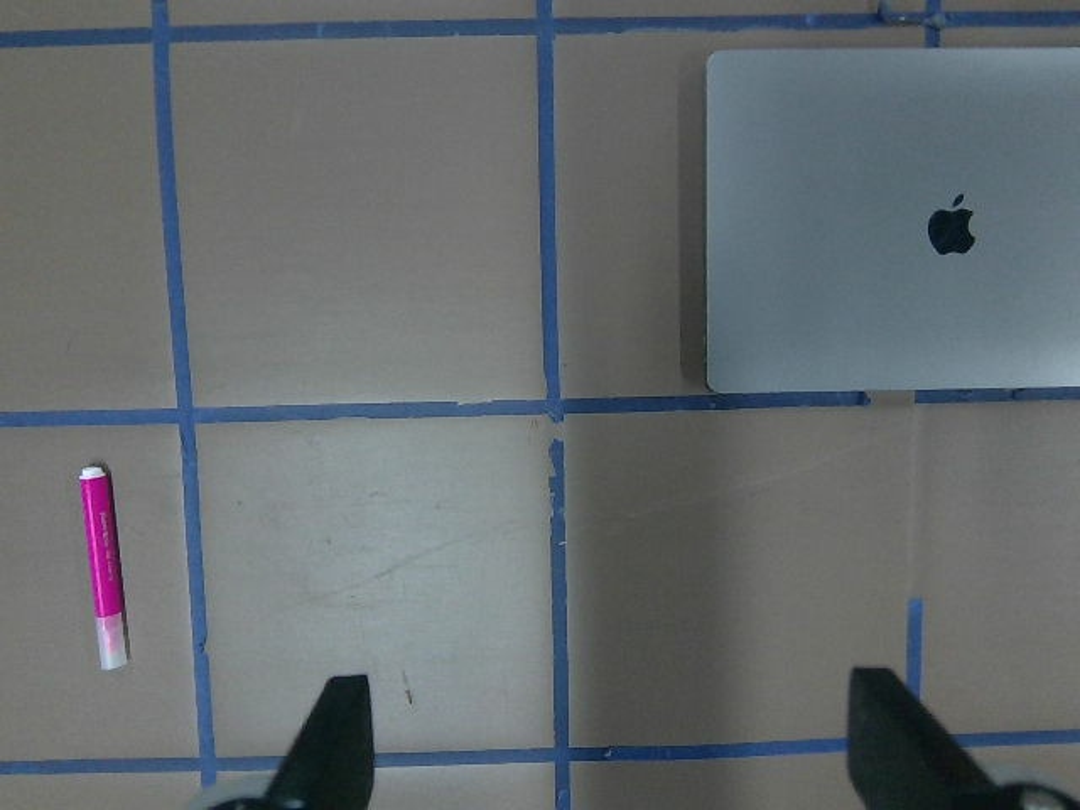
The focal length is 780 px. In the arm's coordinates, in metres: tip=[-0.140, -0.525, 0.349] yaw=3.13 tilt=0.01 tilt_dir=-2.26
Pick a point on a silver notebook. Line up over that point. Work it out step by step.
Silver notebook: at (895, 220)
Going straight down, the gripper lands at: (559, 446)
Gap right in the image ≈ 0.212 m
Gap up in the image ≈ 0.142 m
Image right, in the arm's axes = (cos(yaw), sin(yaw)) = (cos(3.13), sin(3.13)) = (-1.000, 0.012)
Image up, in the arm's axes = (-sin(yaw), cos(yaw)) = (-0.012, -1.000)
Move = gap right × image right + gap up × image up = 0.212 × (-1.000, 0.012) + 0.142 × (-0.012, -1.000) = (-0.214, -0.139) m
Goal = tip + move = (-0.140, -0.525) + (-0.214, -0.139) = (-0.354, -0.664) m
Length of the move = √((-0.214)² + (-0.139)²) = 0.255 m
Lined up before moving (within 0.02 m)? 0.255 ≥ 0.02, so no
